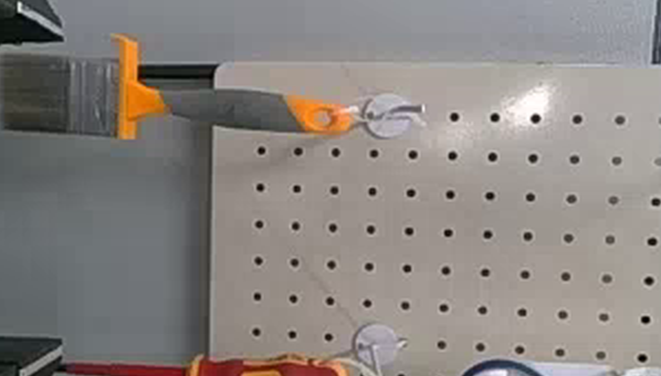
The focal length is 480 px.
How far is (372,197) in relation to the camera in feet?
1.22

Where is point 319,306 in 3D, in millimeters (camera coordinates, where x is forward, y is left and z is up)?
(377, 10, -93)

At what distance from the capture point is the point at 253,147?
373 mm

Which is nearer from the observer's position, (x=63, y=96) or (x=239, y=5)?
(x=63, y=96)

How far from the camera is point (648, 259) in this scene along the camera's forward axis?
1.219ft

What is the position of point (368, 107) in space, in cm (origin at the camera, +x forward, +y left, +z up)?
(36.4, -2.7, 6.0)

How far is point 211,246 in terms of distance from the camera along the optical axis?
37.8cm

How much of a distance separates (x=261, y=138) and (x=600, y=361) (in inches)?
12.00

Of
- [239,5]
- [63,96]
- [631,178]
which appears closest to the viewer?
[63,96]

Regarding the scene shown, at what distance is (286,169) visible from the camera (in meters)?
0.37

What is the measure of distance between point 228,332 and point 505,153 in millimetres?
255

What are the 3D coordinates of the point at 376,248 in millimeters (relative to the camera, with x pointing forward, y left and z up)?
(375, -34, -47)

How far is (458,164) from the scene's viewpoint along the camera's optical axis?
37.1cm

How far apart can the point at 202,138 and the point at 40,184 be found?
6.17 inches

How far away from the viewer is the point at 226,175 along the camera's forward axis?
0.38 metres

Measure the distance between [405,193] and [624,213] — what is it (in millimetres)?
157

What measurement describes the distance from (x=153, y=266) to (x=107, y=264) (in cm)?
4.4

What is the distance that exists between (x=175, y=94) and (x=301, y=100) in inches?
2.71

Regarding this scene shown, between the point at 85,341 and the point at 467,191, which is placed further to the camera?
the point at 85,341

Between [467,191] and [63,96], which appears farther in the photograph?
[467,191]

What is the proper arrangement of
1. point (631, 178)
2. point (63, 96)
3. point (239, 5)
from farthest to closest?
1. point (239, 5)
2. point (631, 178)
3. point (63, 96)

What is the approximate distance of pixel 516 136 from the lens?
36.9cm

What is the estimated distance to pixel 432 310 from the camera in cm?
37.6
